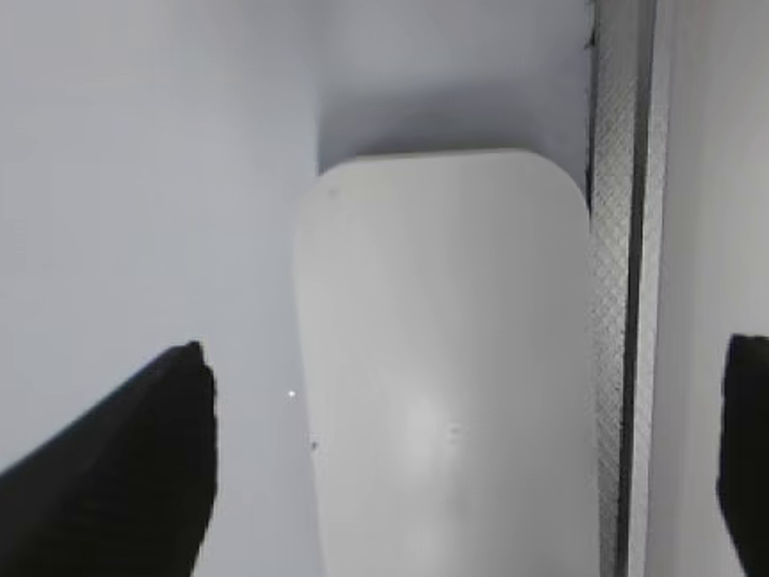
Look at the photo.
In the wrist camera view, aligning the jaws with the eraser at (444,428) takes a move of 0.4 centimetres to the left and 5.9 centimetres down.
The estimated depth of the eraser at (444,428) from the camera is 20.8 centimetres.
